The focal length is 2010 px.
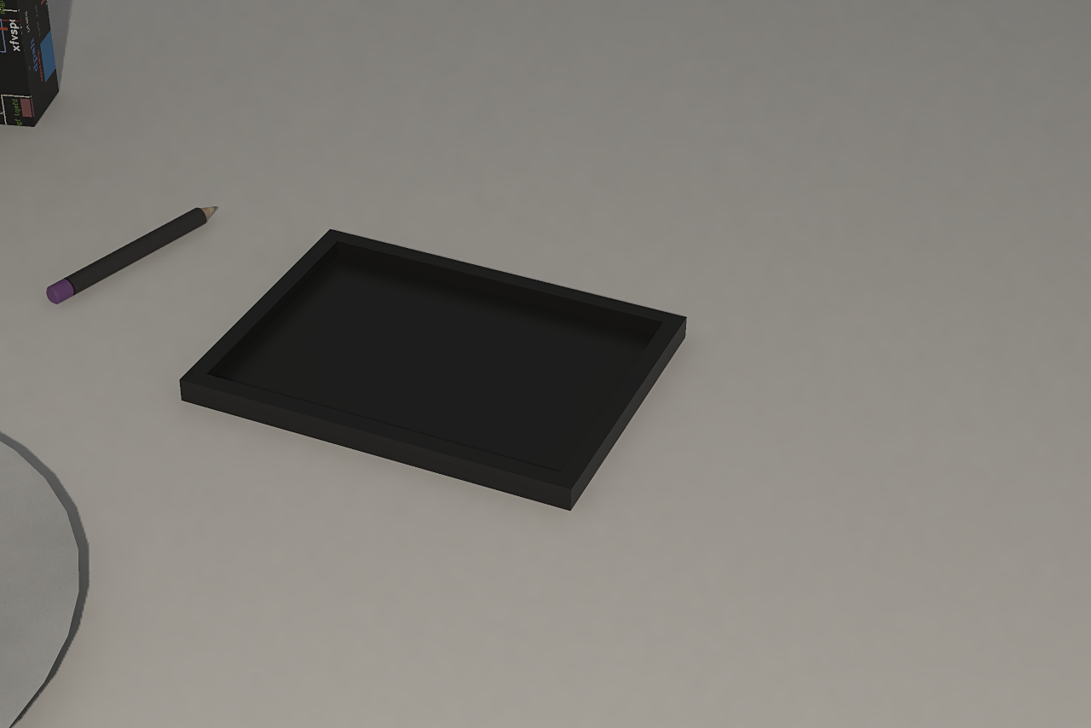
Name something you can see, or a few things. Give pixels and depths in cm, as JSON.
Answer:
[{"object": "pen", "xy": [128, 254], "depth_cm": 87.0}]

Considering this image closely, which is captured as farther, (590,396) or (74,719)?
(590,396)

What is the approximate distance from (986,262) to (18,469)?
1.400ft

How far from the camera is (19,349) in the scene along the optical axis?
2.698 ft

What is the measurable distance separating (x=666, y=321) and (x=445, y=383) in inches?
3.81

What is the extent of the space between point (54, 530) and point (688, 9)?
529 millimetres

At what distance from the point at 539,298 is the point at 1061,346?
21.8cm

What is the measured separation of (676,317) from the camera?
32.77 inches

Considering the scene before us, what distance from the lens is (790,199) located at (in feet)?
3.063

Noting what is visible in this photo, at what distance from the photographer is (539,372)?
811mm

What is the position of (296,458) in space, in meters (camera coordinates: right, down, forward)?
(-0.095, 0.036, 0.767)

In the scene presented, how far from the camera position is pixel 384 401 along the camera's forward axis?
792mm

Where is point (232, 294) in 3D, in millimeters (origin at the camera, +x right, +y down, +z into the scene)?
(-133, -30, 858)

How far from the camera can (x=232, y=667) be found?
67.3 centimetres

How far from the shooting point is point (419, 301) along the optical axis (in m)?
0.852

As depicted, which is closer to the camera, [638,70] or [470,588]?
[470,588]

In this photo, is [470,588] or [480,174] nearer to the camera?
[470,588]

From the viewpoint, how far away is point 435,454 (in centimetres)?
75.6
